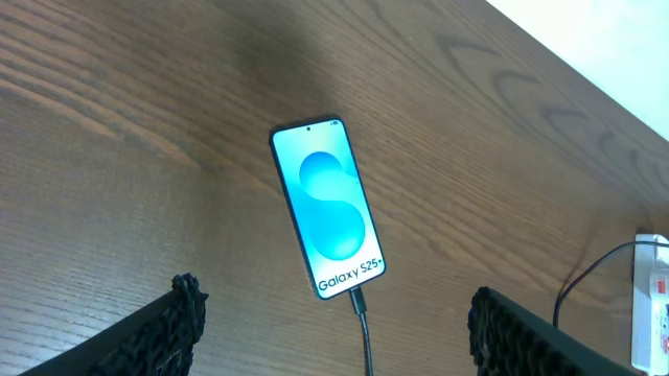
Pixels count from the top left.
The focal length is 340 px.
**Give me the depth of the phone at pixel x=315, y=160. No need to be exact.**
Approximately 0.31 metres

**How long is the phone at pixel x=315, y=160 in actual size? No need to be exact.**
Approximately 0.16 metres

